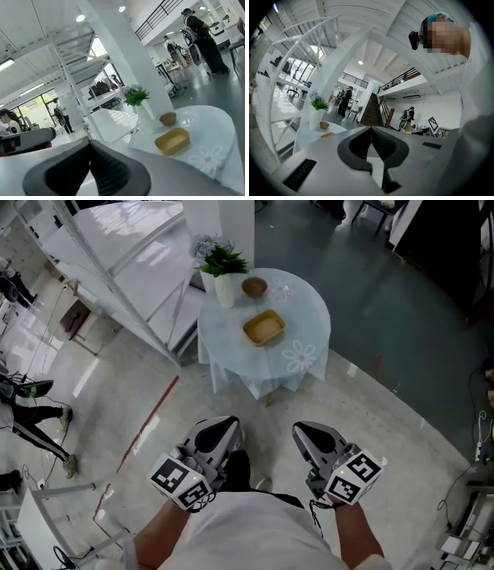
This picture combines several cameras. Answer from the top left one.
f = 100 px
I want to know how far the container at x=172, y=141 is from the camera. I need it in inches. In camera coordinates, the container at x=172, y=141 has a depth of 22.0in.
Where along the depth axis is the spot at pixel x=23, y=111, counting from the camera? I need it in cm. From the lens, the spot at pixel x=23, y=111 is about 349.5cm away.
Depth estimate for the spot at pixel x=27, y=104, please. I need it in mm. From where the picture was taken, the spot at pixel x=27, y=104 is about 3609mm away.
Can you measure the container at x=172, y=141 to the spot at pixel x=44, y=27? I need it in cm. Going straight from the container at x=172, y=141 to the spot at pixel x=44, y=27 covers 263.5cm.
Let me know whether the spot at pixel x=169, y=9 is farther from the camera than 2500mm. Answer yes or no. Yes
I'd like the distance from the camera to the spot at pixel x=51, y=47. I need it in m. The spot at pixel x=51, y=47 appears at a camera distance of 2.109m.
